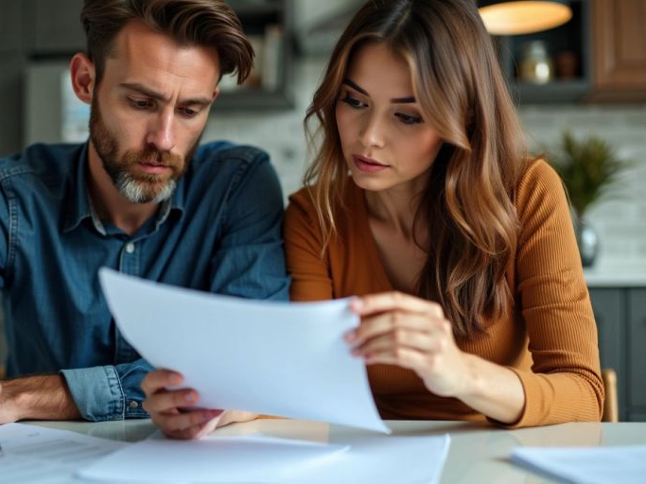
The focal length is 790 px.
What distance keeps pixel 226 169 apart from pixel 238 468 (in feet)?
2.78

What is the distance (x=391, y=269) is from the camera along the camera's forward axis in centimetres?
158

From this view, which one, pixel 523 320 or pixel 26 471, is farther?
pixel 523 320

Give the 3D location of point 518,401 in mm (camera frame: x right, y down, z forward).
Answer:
(257, 210, 1072)

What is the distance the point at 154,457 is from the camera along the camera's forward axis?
893mm

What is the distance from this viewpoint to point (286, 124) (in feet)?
12.8

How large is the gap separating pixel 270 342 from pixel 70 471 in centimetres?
26

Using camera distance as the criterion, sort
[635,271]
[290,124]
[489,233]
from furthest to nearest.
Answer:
[290,124], [635,271], [489,233]

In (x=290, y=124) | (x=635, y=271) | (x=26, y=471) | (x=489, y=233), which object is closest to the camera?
(x=26, y=471)

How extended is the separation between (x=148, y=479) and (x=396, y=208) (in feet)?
2.99

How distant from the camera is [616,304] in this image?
2.99 metres

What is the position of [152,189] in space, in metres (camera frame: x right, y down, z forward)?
(-0.32, -0.10, 1.47)

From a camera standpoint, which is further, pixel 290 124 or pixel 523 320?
pixel 290 124

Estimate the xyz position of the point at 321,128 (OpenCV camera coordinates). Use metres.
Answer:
(0.00, -0.22, 1.56)

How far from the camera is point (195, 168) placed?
5.33ft

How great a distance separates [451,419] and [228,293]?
463mm

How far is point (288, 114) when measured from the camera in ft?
12.8

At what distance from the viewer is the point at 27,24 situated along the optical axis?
12.6 ft

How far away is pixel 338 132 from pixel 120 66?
432mm

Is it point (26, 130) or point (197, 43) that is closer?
point (197, 43)

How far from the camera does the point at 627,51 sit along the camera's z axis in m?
3.39

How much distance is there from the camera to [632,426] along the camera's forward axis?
3.56 ft

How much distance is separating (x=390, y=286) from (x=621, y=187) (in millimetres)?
2536
